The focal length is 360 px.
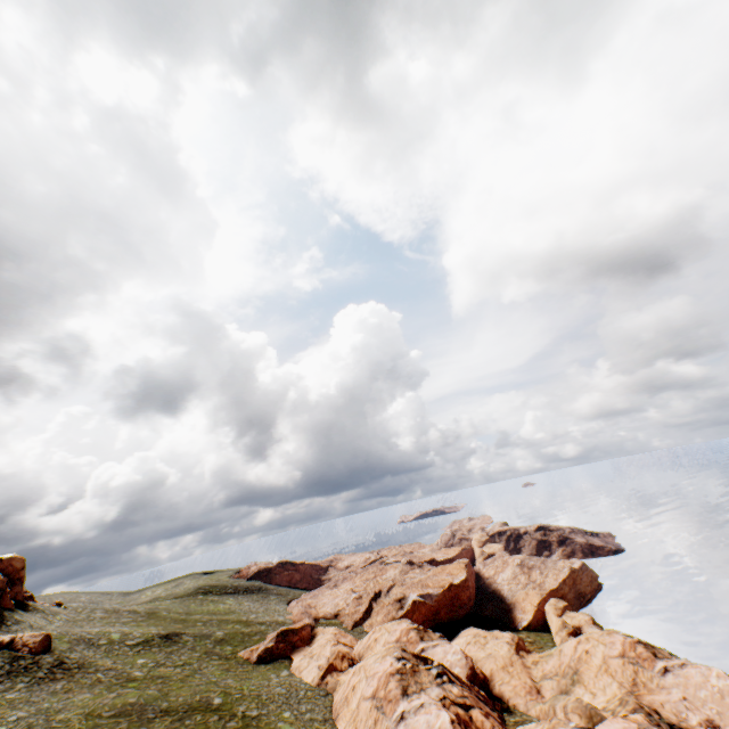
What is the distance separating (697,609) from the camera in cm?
6366

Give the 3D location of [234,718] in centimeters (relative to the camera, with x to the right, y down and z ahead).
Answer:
(-1183, 3208, 3306)

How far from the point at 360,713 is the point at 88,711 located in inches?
945

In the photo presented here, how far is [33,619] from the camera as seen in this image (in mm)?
47438

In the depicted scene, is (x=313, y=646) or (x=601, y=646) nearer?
(x=601, y=646)

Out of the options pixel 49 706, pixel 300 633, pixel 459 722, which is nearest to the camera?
pixel 459 722

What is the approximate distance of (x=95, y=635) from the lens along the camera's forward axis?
47625 mm

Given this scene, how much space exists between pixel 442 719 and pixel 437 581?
52169mm

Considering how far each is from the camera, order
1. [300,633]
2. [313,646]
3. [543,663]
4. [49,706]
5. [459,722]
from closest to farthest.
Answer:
[459,722], [49,706], [543,663], [313,646], [300,633]

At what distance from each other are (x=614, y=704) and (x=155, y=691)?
4513 centimetres

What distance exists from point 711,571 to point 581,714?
6982cm

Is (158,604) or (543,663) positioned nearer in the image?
(543,663)

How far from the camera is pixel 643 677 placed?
3809cm

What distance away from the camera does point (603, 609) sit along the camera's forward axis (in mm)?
71125

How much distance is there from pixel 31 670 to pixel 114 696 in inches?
404

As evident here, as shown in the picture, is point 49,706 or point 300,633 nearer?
point 49,706

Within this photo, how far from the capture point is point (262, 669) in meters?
46.2

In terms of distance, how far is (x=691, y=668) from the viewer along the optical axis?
122 ft

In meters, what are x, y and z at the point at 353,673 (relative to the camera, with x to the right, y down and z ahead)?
(-1.09, 31.07, 36.62)

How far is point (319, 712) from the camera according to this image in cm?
3525

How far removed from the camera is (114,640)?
47219 mm

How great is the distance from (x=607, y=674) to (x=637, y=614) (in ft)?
124

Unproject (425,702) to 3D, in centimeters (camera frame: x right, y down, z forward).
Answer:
(493, 2735, 2952)
